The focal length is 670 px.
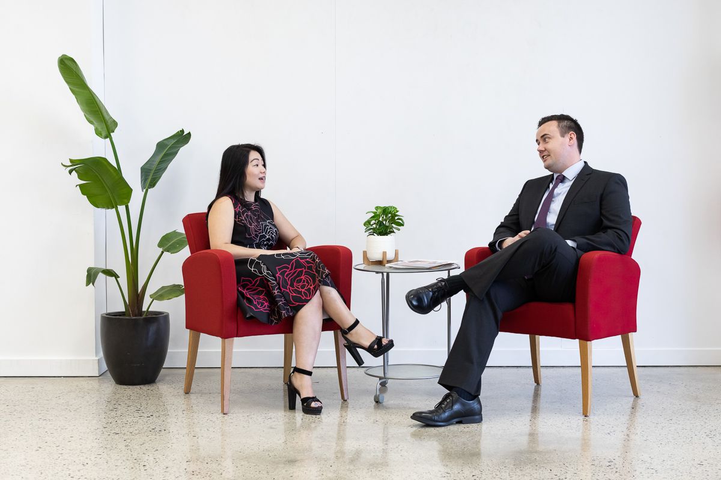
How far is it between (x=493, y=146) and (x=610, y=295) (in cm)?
130

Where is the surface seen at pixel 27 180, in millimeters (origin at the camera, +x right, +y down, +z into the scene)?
(-1769, -314, 3543)

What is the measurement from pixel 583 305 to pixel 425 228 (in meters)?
1.28

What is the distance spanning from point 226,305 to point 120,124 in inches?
61.9

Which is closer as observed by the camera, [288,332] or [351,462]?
[351,462]

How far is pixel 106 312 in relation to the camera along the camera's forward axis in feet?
12.0

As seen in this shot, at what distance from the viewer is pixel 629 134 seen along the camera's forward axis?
12.5 ft

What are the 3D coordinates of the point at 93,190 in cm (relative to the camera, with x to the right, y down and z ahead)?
(-129, -24, 323)

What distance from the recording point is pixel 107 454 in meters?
2.25

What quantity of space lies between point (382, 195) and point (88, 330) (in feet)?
5.78

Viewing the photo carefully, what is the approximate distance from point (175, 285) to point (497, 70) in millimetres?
2132

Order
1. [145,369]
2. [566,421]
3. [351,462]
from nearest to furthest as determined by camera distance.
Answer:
[351,462]
[566,421]
[145,369]

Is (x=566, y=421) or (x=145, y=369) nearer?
(x=566, y=421)

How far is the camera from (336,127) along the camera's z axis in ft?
12.4

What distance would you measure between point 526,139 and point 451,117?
45cm

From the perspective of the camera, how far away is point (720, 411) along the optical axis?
280cm

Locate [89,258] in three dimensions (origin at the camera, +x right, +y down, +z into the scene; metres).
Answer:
(-1.45, 0.10, 3.56)

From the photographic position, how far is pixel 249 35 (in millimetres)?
3748

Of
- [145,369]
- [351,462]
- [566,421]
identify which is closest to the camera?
[351,462]

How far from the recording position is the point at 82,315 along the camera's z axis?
358 cm

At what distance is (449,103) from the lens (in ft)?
12.5

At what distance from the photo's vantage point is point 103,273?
325 cm

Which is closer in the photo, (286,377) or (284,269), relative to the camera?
(284,269)
